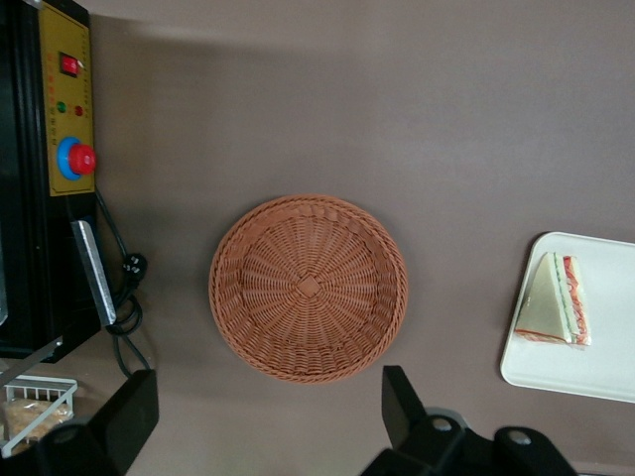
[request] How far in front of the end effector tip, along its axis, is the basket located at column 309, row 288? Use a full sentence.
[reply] Only counting the approach direction, the basket located at column 309, row 288 is forward of the fingertip plane by 17.2 in.
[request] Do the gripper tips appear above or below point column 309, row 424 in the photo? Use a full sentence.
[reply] In the photo, the gripper tips are above point column 309, row 424.
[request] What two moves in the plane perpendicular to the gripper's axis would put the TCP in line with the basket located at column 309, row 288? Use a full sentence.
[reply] It's 0.1 in left and 3.6 in down in the gripper's frame.
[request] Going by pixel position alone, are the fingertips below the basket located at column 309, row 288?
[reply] Yes.
